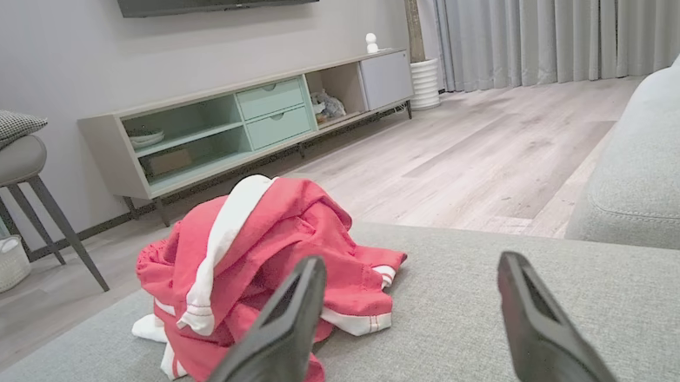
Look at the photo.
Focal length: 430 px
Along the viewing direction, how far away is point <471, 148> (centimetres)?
210.4 centimetres
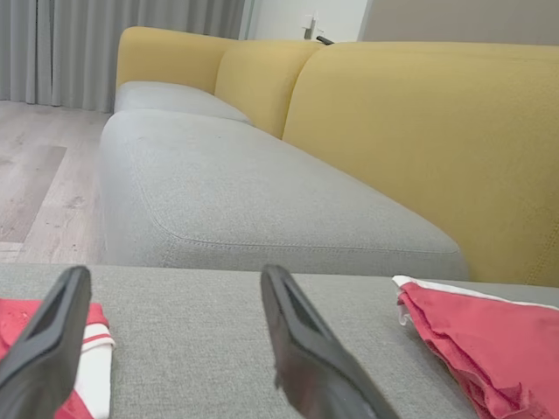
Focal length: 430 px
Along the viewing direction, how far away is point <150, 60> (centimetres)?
261.9 centimetres
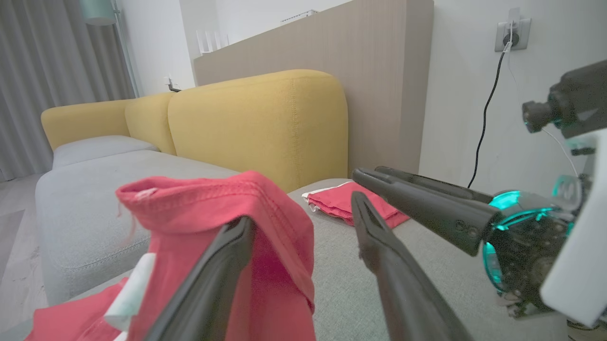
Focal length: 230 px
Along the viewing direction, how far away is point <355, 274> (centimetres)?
29.3 centimetres
